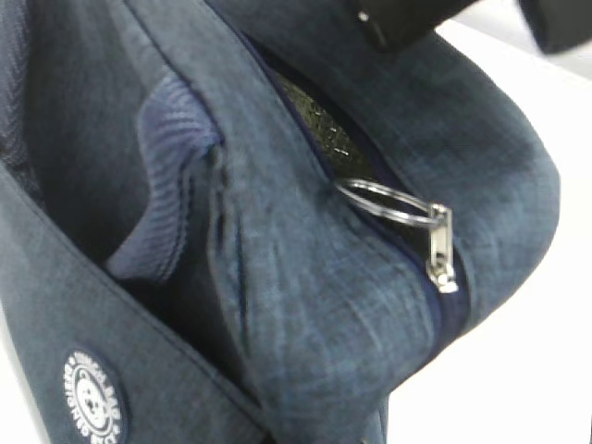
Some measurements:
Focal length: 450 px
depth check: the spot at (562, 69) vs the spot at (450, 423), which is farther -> spot at (562, 69)
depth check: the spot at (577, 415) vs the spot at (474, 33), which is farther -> spot at (474, 33)
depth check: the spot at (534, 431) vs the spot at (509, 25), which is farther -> spot at (509, 25)
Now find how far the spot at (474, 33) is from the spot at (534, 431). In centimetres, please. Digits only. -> 48.5
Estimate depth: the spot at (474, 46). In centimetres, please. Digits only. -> 56.5
